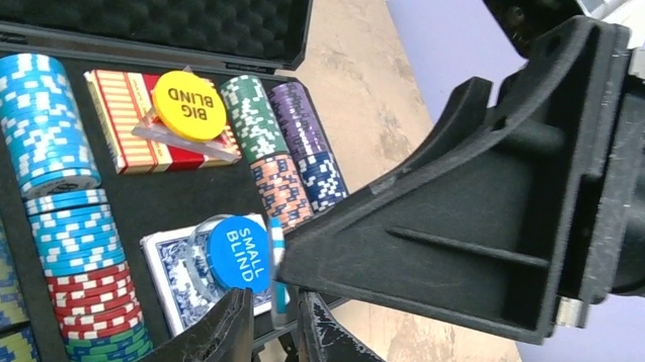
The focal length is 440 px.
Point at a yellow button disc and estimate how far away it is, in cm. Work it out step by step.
Pixel: (187, 102)
Edges: (154, 88), (225, 124)
Size in the image = √((225 − 154)² + (124 − 88)²) = 80 px
True size ≈ 5.0 cm
Depth = focal length × true size / size in the image = 440 × 5.0 / 80 = 27.5 cm
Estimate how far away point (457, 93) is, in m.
0.195
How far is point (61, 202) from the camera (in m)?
0.213
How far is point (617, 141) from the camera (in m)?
0.133
